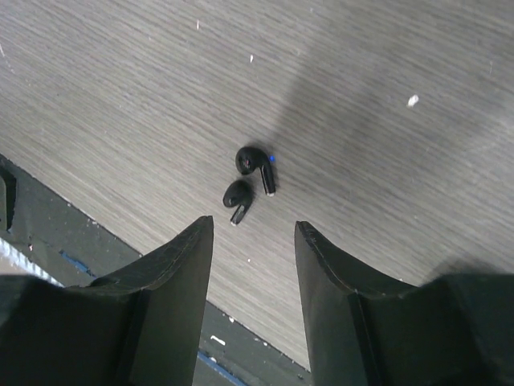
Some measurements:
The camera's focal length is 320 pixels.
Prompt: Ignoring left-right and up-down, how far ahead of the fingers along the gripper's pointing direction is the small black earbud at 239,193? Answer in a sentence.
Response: The gripper's remaining advance to be level with the small black earbud at 239,193 is 0.033 meters.

